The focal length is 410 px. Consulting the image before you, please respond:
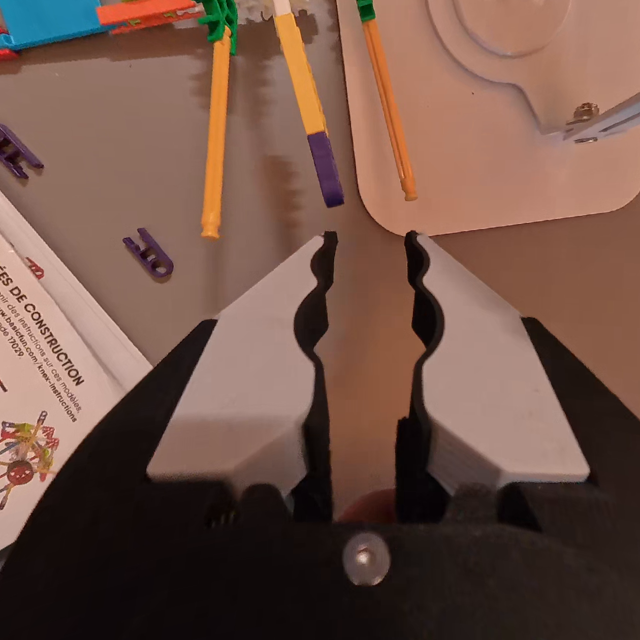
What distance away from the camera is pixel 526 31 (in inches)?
6.76

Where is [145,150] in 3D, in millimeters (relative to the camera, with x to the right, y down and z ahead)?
(-77, -78, 188)

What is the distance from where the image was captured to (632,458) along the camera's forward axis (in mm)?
62

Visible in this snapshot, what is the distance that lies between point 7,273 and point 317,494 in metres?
0.175

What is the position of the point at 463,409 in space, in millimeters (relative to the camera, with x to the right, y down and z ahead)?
(26, 15, 72)

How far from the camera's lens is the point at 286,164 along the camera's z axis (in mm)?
194

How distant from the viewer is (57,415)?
191 millimetres

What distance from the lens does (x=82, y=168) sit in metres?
0.189

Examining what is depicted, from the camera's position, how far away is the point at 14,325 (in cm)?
18.6

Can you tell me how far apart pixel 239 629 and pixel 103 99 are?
204 millimetres

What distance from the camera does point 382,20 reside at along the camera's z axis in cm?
17.5

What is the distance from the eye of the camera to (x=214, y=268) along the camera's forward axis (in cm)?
20.4

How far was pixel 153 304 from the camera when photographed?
207 mm

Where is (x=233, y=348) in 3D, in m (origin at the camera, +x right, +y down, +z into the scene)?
(-0.017, 0.005, 0.089)
